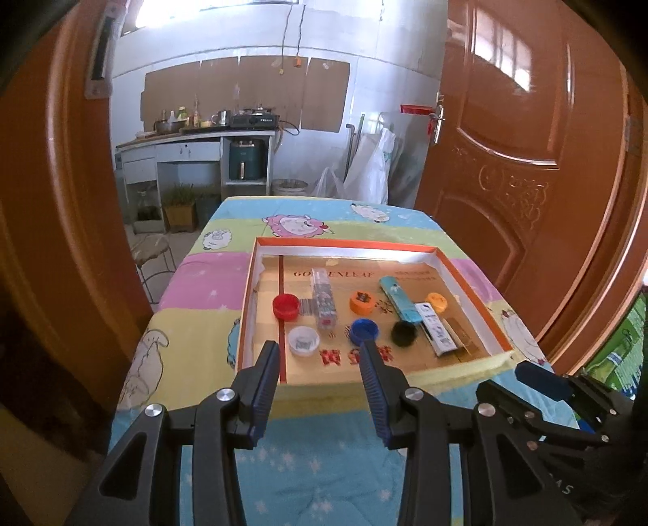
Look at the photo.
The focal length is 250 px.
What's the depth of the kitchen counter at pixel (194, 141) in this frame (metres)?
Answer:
1.270 metres
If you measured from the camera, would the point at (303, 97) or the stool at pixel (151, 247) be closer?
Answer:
the stool at pixel (151, 247)
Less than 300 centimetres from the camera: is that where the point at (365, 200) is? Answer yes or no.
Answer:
yes
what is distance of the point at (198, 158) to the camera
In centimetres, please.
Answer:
134.3 centimetres
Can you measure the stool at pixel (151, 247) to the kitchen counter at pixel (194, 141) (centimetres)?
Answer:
78.0 centimetres
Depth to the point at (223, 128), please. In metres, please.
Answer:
1.285 metres
